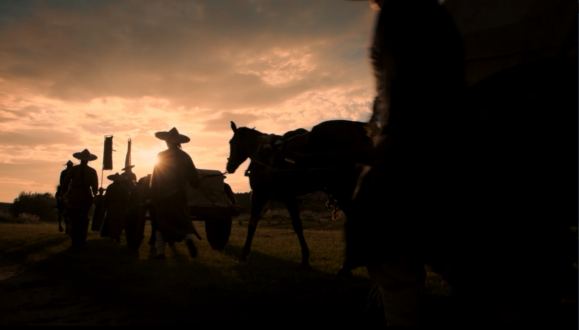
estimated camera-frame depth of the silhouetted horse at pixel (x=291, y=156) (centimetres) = 509
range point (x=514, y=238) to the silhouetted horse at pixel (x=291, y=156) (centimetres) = 305
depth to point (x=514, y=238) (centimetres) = 228
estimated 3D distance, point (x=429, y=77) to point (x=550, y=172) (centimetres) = 73
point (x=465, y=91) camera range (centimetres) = 238
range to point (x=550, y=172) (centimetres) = 223
